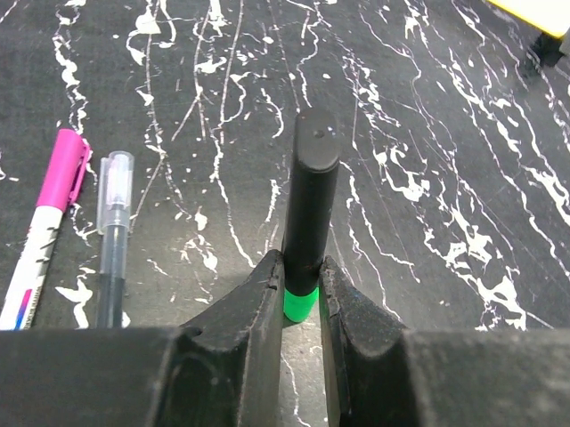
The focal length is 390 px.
Of the two, the spot at pixel column 77, row 31 and the spot at pixel column 332, row 19, which one is farther back?
the spot at pixel column 332, row 19
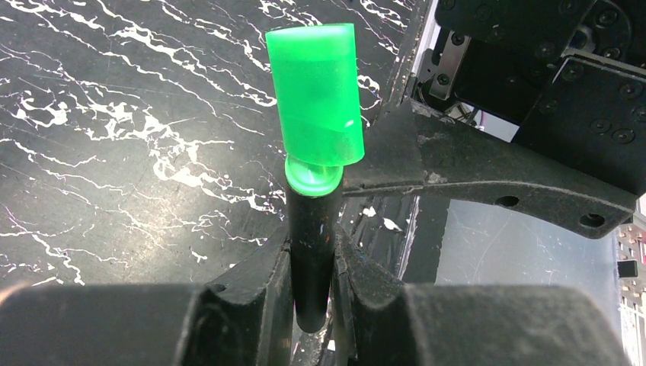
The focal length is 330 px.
Of the two, the spot at pixel column 628, row 78 and the spot at pixel column 394, row 43, which one is farther back?
the spot at pixel column 394, row 43
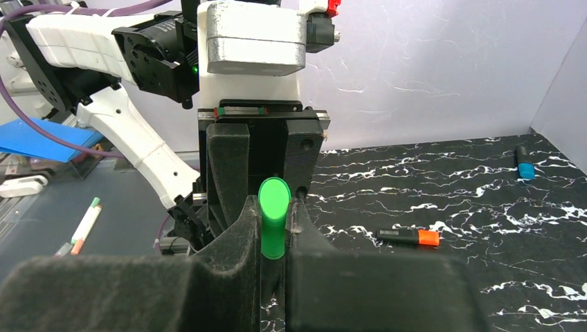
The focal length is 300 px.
Of the two, the spot at pixel column 282, row 175 and the spot at pixel column 527, row 218, which one is farther back?
the spot at pixel column 527, row 218
